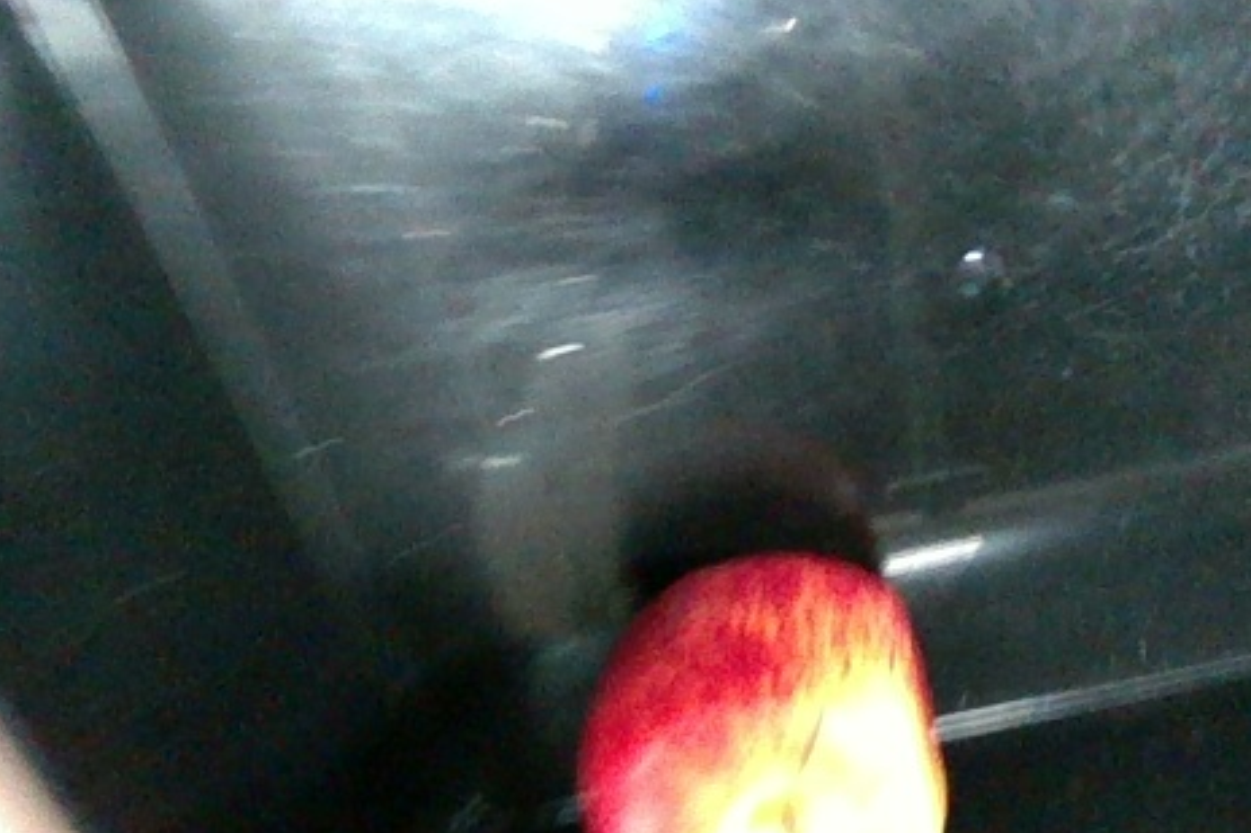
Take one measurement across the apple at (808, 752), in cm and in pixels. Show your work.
Physical size ≈ 7.0 cm
Edges: (581, 787), (933, 733)
Apparent size = √((933 - 581)² + (787 - 733)²) = 356 px
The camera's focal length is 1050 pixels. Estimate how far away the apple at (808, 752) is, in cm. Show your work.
Distance from the camera = focal length × physical size / apparent size = 1050 × 7.0 / 356 = 20.6 cm
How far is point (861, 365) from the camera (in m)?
0.215
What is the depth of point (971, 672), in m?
0.250
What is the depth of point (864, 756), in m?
0.193
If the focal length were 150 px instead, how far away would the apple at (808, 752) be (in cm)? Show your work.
Distance from the camera = focal length × physical size / apparent size = 150 × 7.0 / 356 = 2.9 cm
